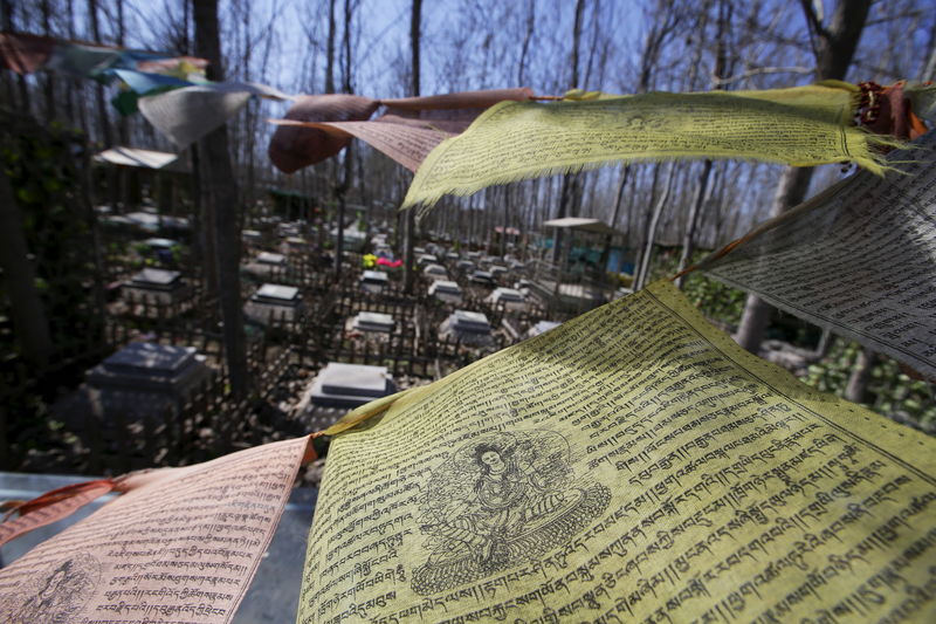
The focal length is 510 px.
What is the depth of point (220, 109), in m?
2.264
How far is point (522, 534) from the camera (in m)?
0.992
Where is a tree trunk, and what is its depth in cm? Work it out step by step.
Pixel: (756, 303)
Endpoints: (747, 348), (798, 168)
Size in the image = sqrt((798 - 747)**2 + (348 - 168)**2) = 187 px
True size ~ 117.4 cm
Depth = focal length * true size / size in the image = 510 * 117.4 / 187 = 320.2 cm
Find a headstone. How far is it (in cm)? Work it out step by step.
Pixel: (146, 379)
Endpoints: (93, 390), (207, 367)
Size in the image = sqrt((207 - 93)**2 + (390 - 367)**2) = 116 px
True size ~ 98.6 cm
Depth = focal length * true size / size in the image = 510 * 98.6 / 116 = 433.5 cm
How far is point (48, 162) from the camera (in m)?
4.801
